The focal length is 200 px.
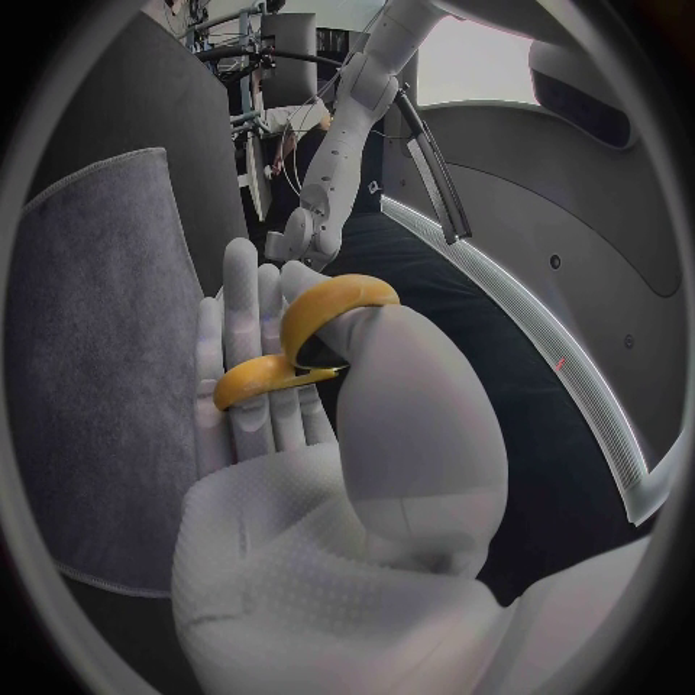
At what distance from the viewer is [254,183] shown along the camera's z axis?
1.14 meters

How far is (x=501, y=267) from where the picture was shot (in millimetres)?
1090

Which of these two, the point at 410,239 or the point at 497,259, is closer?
the point at 497,259

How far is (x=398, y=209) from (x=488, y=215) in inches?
46.93

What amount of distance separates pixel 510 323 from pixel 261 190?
2068 millimetres

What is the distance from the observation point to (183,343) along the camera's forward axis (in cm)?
19.8

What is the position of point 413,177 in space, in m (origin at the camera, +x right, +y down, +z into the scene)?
(0.754, -1.425, 1.679)

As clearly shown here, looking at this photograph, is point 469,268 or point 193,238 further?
point 469,268

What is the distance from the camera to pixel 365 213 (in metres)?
2.36

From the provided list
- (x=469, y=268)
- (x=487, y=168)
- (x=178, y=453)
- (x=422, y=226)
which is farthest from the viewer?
(x=422, y=226)

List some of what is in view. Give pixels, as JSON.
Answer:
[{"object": "mat", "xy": [103, 364]}]

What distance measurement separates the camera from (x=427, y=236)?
1.76 metres

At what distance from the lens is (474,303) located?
1.23 metres

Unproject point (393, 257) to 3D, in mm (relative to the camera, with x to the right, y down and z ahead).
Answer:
(454, -633, 1617)

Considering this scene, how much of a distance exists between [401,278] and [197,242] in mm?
1378

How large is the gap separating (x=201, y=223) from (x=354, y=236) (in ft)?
5.97

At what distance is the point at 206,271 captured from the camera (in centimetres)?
28.6

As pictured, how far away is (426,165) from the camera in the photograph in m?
0.55
